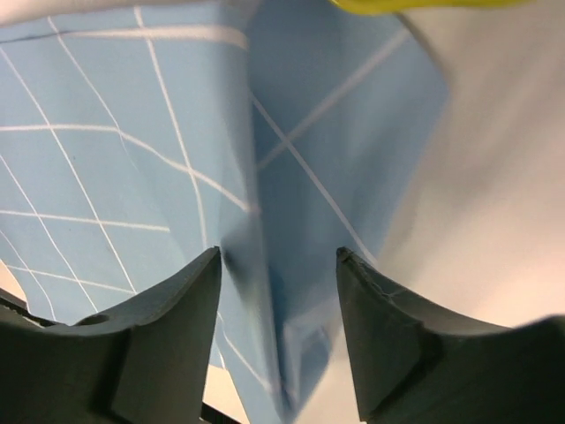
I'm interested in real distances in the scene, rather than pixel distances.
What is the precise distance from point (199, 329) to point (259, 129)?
4.04 inches

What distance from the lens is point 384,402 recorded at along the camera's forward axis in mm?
81

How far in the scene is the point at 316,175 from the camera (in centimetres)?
17.7

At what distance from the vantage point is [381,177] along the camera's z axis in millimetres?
170

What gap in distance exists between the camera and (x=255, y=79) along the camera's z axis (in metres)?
0.16

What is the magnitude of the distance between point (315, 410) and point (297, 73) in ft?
1.00

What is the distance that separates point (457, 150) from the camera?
0.508 feet

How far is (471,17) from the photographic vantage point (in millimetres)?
128

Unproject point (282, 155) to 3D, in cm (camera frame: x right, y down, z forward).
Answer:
(0.0, -2.9, 17.5)

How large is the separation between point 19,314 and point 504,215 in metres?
0.59

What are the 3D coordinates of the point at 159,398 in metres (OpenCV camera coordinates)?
(-0.026, 0.040, 0.074)

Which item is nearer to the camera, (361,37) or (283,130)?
(361,37)

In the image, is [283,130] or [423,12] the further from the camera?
[283,130]

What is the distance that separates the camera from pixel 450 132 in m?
0.15

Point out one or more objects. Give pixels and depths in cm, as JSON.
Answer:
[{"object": "cloth", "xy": [291, 203], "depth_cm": 18.2}]

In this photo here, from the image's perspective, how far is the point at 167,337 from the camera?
77mm

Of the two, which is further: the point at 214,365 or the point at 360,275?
the point at 214,365

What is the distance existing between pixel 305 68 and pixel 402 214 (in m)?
0.09
